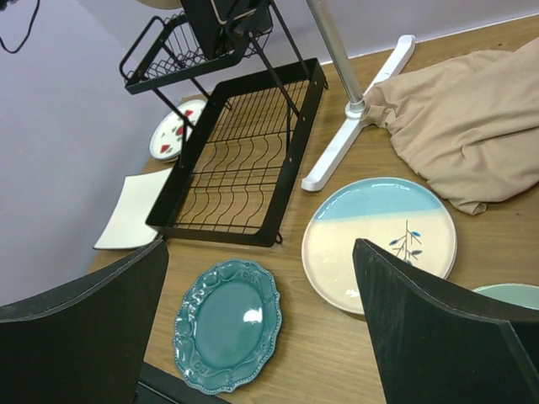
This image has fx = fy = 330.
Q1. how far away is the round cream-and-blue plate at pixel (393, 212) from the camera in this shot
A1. 18.5 in.

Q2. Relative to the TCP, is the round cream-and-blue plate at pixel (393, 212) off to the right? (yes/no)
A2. Yes.

